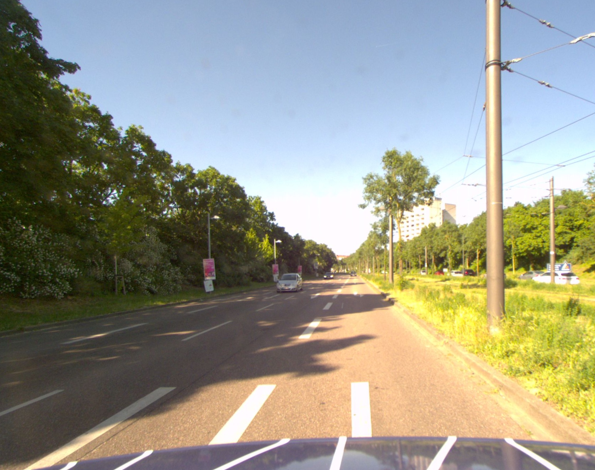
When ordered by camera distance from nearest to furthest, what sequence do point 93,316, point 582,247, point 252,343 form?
point 252,343
point 93,316
point 582,247

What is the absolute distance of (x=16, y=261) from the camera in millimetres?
15889

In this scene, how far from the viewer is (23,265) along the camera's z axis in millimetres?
15735

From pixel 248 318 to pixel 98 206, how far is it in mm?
15307

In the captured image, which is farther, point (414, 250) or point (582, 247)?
point (414, 250)

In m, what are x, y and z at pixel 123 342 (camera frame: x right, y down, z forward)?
(-4.52, 2.90, 9.04)

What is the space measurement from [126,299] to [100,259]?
4006mm

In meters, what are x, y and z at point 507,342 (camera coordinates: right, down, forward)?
(3.81, 1.93, 5.19)

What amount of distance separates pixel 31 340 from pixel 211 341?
5807mm

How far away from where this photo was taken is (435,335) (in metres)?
6.89

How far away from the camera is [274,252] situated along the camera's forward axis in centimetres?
5318

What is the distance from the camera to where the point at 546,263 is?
44.3 meters

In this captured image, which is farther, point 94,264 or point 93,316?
point 94,264

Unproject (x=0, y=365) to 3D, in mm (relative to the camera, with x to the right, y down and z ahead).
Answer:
(-5998, 2727, 7311)

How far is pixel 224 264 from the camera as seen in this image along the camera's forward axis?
36916 mm

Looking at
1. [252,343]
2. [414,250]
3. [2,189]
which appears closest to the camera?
[252,343]

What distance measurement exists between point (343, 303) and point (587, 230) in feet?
143

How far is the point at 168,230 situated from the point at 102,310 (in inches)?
560

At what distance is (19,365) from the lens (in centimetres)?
727

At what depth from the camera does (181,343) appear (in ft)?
27.7

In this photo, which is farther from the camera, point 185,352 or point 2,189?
point 2,189

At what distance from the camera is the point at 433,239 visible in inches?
2176

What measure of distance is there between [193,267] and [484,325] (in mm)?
26946
